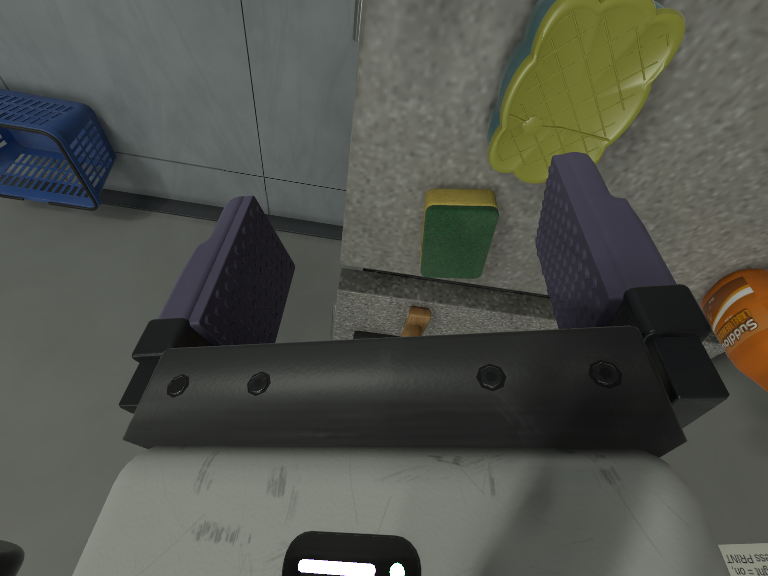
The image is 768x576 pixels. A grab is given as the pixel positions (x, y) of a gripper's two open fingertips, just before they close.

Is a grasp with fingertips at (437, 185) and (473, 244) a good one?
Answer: No

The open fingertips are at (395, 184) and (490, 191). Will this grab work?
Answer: No

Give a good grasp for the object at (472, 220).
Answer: [[411, 229], [496, 231]]

